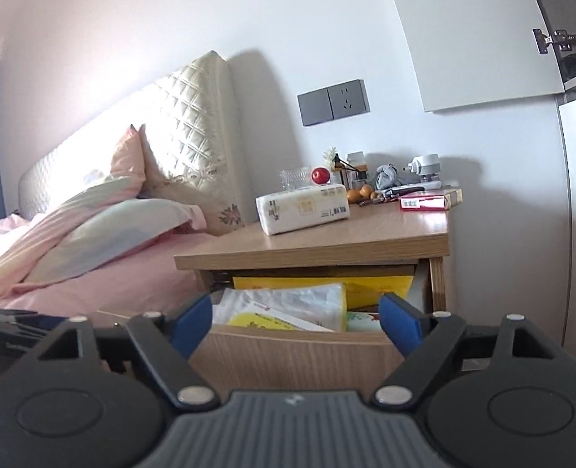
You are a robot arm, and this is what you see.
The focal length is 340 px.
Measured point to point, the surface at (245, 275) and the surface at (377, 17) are 0.684m apart.
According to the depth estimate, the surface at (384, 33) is 0.695m from the camera.
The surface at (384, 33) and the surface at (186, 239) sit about 0.702m from each other.
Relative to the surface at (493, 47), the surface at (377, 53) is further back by 0.156m.
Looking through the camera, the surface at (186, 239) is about 0.791m away.
